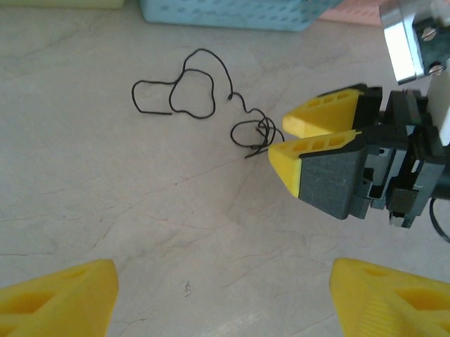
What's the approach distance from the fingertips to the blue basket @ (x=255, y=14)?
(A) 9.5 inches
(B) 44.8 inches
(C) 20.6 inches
(A) 9.5 inches
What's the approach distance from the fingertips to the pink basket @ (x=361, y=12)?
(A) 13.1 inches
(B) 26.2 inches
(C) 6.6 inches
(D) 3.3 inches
(A) 13.1 inches
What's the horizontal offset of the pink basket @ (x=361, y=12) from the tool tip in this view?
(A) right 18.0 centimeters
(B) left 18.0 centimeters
(A) right 18.0 centimeters
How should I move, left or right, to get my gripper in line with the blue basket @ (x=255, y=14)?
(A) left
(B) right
(B) right
